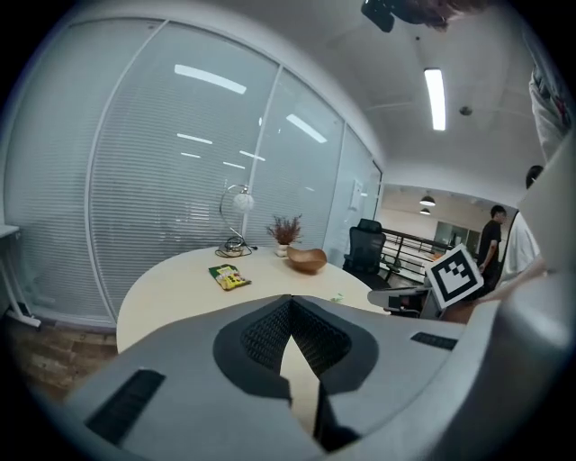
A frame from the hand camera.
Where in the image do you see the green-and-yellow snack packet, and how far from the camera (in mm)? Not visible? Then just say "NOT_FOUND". 229,276, 486 millimeters
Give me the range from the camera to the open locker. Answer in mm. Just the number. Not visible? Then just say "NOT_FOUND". NOT_FOUND
